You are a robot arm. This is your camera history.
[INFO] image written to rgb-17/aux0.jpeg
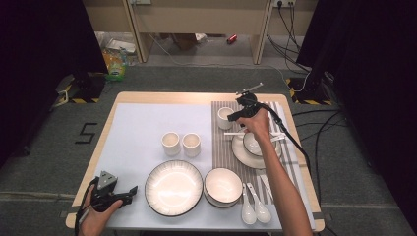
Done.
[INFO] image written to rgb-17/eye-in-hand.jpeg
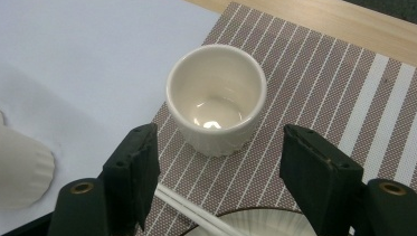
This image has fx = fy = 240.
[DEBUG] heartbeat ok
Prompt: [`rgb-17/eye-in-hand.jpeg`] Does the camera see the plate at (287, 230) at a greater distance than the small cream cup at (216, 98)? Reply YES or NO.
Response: NO.

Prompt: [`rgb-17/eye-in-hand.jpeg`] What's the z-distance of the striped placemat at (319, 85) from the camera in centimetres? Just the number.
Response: 22.5

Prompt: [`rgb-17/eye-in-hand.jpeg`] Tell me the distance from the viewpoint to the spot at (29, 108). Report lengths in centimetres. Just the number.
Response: 23.3

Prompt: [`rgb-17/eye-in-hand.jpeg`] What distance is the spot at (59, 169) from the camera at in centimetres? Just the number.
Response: 20.9

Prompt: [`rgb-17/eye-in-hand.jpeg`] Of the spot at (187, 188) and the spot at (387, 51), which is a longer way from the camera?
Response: spot at (387, 51)

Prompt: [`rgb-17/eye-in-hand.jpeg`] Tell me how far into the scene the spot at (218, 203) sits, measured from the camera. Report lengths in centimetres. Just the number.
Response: 19.2

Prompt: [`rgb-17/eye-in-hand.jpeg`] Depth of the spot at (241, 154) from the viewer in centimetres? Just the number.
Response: 20.6

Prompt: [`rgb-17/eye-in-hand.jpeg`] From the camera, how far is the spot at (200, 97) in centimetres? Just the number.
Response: 21.5

